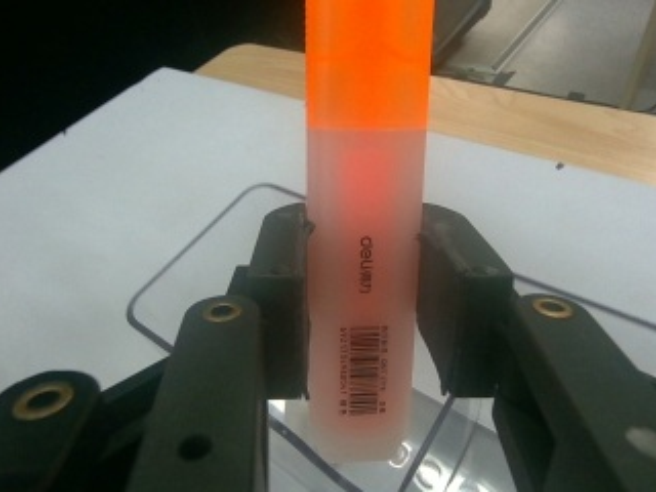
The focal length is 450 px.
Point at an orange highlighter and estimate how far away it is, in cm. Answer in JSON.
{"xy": [367, 35], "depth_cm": 7.8}
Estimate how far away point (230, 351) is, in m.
0.062
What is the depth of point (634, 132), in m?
0.312
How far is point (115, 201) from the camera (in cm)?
33.0
